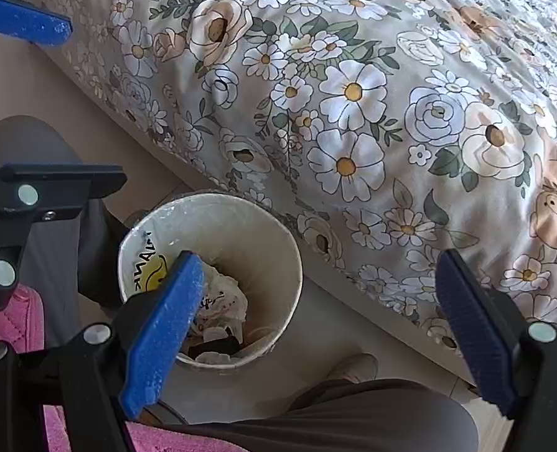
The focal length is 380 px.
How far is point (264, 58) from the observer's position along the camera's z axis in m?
0.39

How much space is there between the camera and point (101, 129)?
926 mm

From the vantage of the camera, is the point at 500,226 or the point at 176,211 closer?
the point at 500,226

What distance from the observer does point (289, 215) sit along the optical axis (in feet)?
1.80

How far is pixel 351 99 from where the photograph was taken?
371 millimetres

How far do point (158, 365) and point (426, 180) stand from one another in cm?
32.6

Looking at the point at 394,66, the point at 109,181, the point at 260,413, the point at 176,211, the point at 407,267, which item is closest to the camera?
the point at 109,181

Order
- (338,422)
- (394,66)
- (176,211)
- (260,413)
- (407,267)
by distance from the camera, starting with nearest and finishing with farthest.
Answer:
(338,422), (394,66), (407,267), (176,211), (260,413)

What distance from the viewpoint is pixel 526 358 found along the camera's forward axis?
70 millimetres

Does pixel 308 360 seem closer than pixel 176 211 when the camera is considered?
No

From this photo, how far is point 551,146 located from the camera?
36.4 centimetres

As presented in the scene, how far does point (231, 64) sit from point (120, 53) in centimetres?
20.1

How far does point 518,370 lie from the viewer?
0.07 m

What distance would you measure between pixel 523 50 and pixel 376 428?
0.58m

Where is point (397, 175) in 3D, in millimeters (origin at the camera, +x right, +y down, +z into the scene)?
(118, -49, 363)

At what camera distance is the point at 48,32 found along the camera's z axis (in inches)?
5.91

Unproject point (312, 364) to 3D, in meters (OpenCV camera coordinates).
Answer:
(0.064, 0.286, 0.751)

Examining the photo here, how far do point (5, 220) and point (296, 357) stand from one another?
28.43 inches

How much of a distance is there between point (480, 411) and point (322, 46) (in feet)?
2.81

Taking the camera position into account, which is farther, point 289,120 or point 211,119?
point 211,119

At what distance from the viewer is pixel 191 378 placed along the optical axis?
70.1 centimetres

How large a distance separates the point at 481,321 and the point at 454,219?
0.30m

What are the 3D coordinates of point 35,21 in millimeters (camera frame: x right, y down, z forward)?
(-123, -92, 139)
